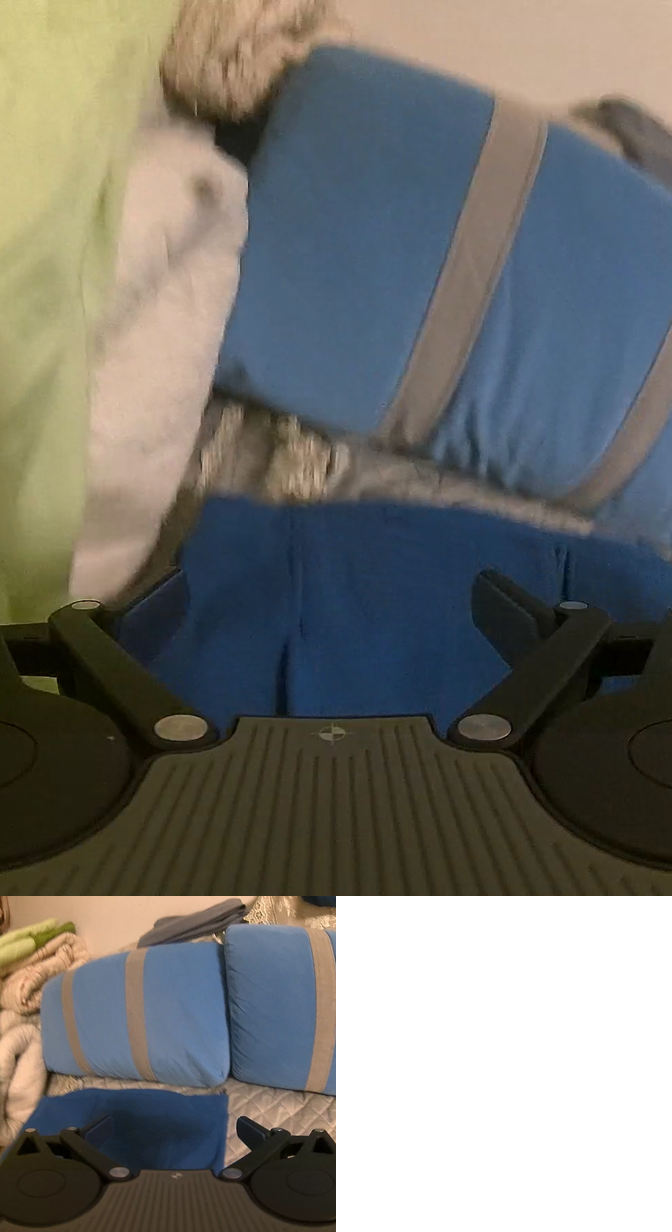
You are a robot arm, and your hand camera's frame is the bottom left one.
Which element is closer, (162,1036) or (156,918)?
(162,1036)

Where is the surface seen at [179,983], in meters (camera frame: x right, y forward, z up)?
(0.020, 0.353, 0.157)

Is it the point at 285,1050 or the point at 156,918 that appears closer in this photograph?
the point at 285,1050

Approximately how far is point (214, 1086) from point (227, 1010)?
17.1 cm

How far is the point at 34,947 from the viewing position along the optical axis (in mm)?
489

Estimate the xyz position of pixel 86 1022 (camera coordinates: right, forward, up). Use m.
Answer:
(-0.207, 0.450, 0.106)

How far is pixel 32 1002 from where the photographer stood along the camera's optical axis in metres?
0.53

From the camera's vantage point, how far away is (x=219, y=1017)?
353 millimetres

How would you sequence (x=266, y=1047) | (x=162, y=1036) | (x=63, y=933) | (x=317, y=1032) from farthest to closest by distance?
(x=63, y=933), (x=162, y=1036), (x=266, y=1047), (x=317, y=1032)

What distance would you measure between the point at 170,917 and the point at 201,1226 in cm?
68.4

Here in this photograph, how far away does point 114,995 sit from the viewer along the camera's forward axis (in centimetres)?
40.0

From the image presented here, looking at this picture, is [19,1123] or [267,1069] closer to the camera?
[267,1069]

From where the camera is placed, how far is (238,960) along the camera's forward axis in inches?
11.49

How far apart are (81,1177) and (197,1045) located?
35.0 centimetres

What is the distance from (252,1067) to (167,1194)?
362 millimetres

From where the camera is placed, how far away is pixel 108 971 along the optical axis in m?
0.39

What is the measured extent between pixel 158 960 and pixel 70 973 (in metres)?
0.27

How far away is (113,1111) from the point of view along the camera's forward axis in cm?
35.5

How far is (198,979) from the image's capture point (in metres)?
0.34

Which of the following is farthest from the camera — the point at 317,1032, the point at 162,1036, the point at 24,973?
the point at 24,973

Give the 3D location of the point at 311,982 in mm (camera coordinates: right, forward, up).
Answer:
(238, 232, 140)

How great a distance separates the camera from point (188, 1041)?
38.2cm

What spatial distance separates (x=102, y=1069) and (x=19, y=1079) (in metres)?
0.30
